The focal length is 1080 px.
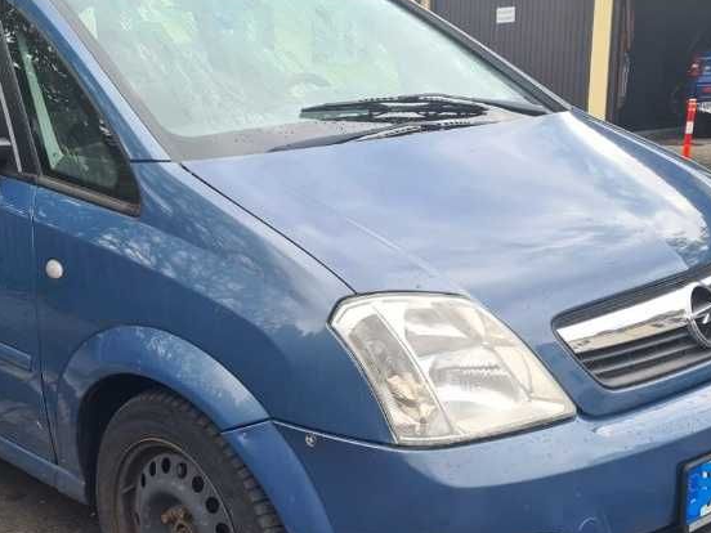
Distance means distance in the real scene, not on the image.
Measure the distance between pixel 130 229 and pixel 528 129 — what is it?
117 cm

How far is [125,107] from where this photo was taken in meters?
2.62

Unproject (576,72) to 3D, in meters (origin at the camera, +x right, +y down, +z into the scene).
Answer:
(3.16, -2.78, 16.04)

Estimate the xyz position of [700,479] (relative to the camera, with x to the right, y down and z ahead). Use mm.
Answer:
(728, 454, 2338)

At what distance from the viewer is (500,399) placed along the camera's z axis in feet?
7.02

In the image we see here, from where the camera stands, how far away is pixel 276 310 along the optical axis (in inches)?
86.1

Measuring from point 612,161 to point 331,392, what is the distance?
1.24 m

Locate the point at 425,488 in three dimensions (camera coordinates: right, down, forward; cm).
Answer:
(13, 42, 205)

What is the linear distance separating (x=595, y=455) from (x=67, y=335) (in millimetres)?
1316

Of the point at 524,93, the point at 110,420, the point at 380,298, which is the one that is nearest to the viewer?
the point at 380,298

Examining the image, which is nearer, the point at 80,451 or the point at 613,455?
the point at 613,455

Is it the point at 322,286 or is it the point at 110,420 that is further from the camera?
the point at 110,420

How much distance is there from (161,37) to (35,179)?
1.70ft

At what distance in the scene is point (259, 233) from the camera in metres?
2.28

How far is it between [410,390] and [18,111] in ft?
4.69

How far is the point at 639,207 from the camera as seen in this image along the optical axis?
2.71 metres

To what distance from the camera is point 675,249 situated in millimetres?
2575

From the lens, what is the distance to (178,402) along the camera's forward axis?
2392mm

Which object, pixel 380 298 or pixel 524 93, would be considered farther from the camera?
pixel 524 93

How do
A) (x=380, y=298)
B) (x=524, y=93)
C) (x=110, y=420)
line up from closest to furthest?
(x=380, y=298)
(x=110, y=420)
(x=524, y=93)

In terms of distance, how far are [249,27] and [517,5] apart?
45.5ft

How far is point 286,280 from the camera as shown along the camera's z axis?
86.4 inches

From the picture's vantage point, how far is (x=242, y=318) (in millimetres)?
2228
